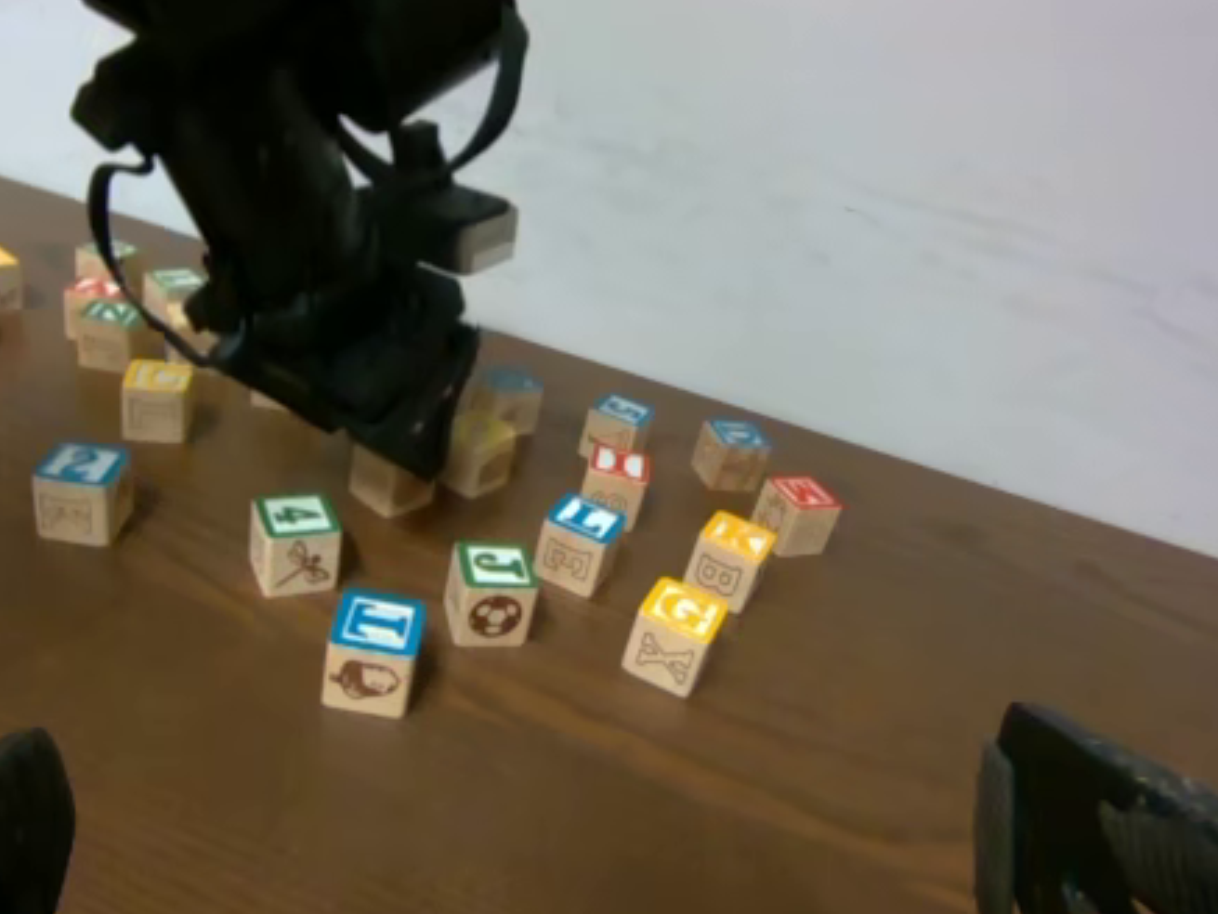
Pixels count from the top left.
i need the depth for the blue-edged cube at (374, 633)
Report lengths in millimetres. 315 mm
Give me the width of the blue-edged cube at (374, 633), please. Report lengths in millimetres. 30 mm
